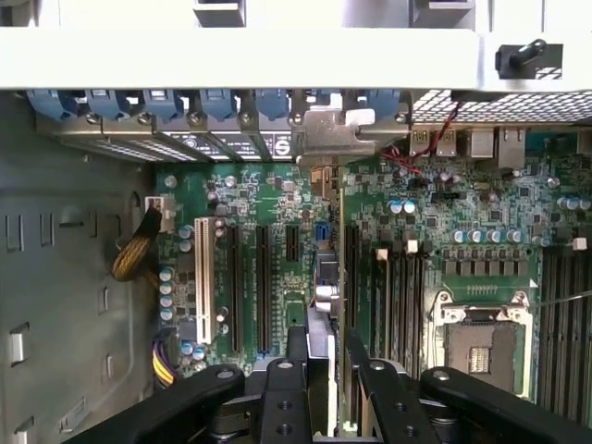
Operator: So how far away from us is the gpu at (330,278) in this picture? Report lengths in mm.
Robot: It's 145 mm away.
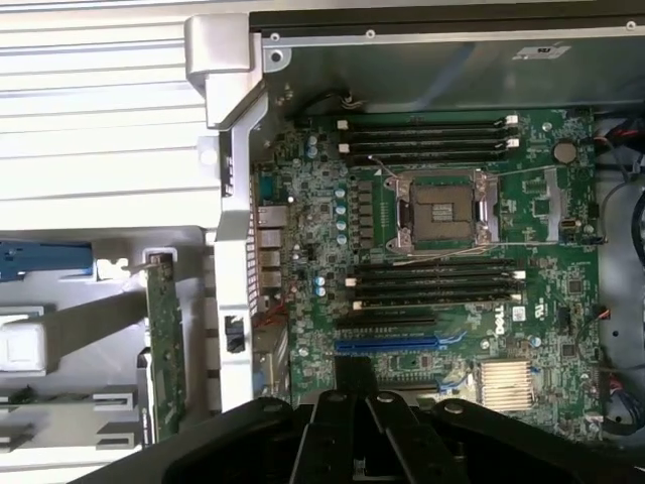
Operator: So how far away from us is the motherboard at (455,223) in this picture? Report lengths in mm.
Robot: It's 354 mm away.
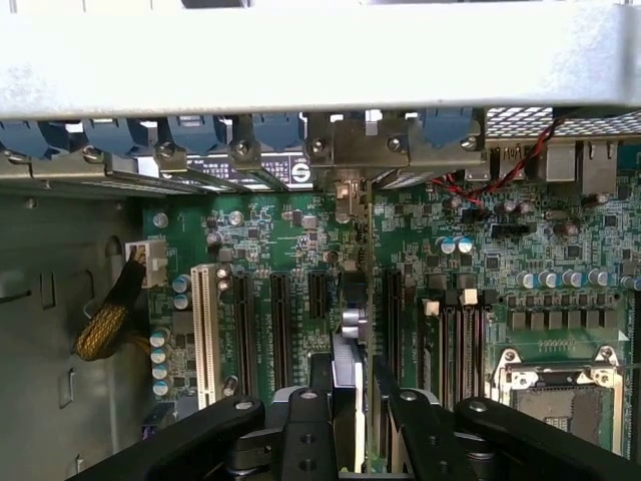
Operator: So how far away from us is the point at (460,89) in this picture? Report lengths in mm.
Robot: It's 64 mm away.
